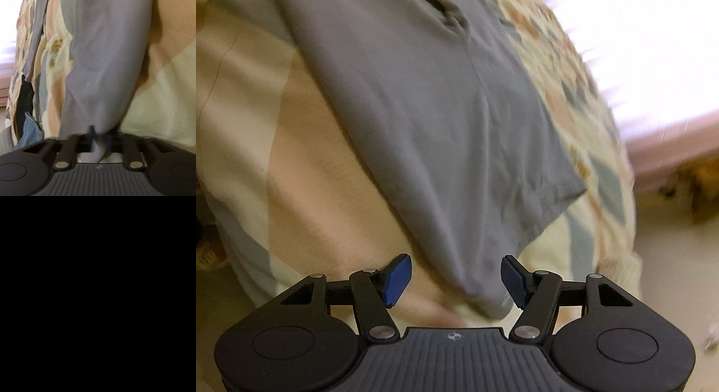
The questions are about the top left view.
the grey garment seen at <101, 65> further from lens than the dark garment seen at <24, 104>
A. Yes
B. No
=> B. No
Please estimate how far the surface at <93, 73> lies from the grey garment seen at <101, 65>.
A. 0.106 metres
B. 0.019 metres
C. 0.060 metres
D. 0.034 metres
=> B. 0.019 metres
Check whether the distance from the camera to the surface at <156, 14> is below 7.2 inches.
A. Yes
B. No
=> A. Yes
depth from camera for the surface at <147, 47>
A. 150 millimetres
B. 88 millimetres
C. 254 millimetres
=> B. 88 millimetres
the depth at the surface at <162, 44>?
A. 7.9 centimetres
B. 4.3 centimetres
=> A. 7.9 centimetres
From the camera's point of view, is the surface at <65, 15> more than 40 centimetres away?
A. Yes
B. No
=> B. No
